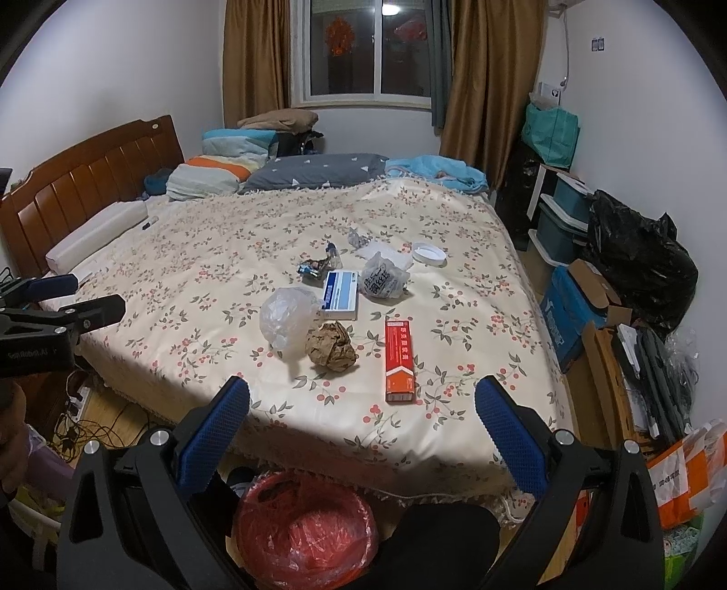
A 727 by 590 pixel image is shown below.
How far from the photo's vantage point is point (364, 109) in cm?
189.9

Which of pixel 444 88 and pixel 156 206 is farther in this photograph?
pixel 444 88

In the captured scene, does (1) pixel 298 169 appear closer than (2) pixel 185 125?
Yes

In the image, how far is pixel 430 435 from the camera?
35.3cm

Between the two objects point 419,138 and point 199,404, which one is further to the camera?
point 419,138

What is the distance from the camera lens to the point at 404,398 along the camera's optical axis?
15.21 inches

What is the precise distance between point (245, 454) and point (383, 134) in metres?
2.32

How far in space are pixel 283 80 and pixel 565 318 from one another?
2.59 metres

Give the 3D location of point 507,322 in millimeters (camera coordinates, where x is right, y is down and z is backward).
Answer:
(300, 42, -513)

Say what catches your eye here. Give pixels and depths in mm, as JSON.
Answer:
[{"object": "bin", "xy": [305, 527], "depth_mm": 625}, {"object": "paper ball", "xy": [331, 347], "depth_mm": 409}]

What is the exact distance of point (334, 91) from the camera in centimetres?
193.1

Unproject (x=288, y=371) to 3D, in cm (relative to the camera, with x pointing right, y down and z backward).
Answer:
(-11.5, 11.3, -43.7)

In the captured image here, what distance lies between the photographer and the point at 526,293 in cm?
59.7

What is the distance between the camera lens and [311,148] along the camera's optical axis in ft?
6.09

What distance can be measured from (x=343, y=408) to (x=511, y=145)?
226.1 cm

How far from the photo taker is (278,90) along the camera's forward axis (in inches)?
69.34

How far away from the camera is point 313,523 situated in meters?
0.64

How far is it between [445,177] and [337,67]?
1.73 meters
